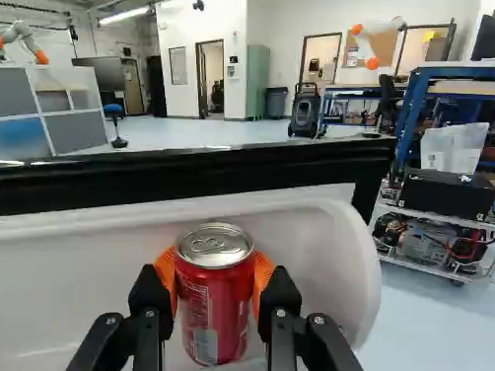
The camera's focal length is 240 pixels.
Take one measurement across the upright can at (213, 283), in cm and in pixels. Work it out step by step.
Real span ~ 10.4 cm
Opposite edges: (213, 223), (213, 364)
Span in the image = 364 - 223 = 141 px
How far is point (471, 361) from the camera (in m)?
0.81
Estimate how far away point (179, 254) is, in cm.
15.2
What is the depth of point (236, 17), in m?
6.03
